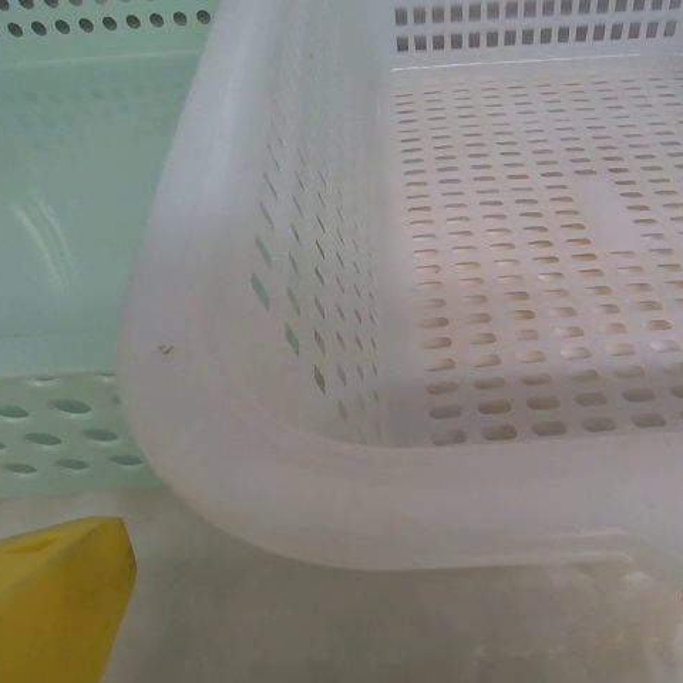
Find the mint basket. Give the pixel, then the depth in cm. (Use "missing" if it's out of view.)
column 41, row 212, 26.2 centimetres
